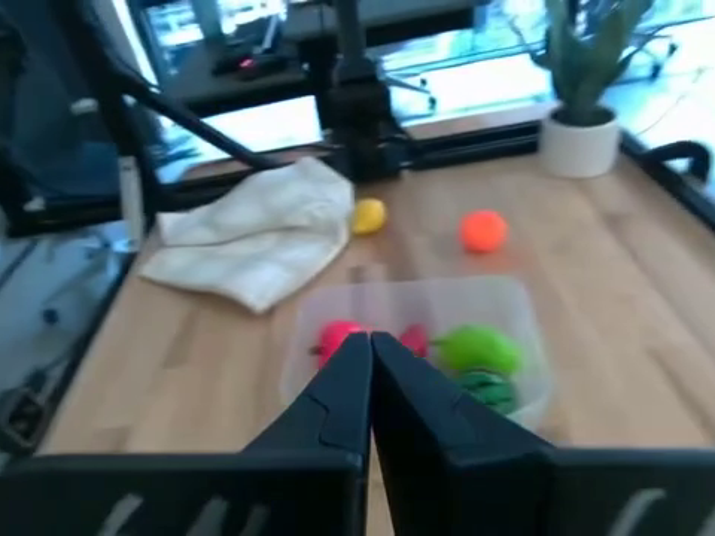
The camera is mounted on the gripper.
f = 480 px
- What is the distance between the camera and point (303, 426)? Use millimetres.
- ~64 millimetres
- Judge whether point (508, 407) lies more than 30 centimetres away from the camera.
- yes
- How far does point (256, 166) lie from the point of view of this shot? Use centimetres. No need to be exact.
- ~77 centimetres
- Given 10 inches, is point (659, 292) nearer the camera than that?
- no
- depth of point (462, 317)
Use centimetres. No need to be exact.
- ~46 centimetres
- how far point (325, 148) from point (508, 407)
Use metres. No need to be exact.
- ~0.61 metres
